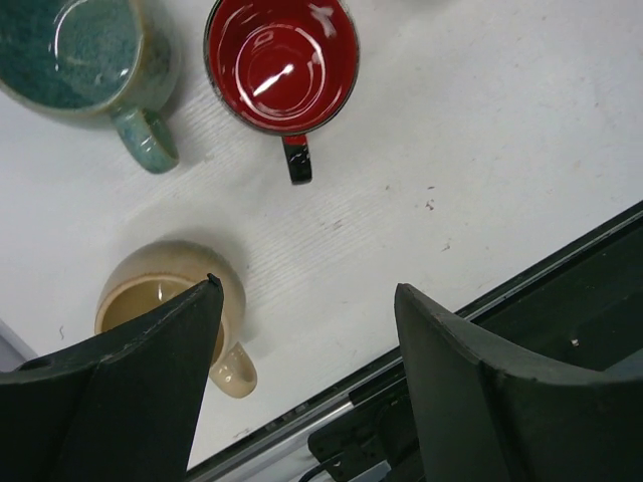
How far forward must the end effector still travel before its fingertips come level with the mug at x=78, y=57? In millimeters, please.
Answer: roughly 194 millimeters
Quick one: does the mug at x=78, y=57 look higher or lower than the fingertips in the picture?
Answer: higher
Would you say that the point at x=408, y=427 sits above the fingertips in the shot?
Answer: no
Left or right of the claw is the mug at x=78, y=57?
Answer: left
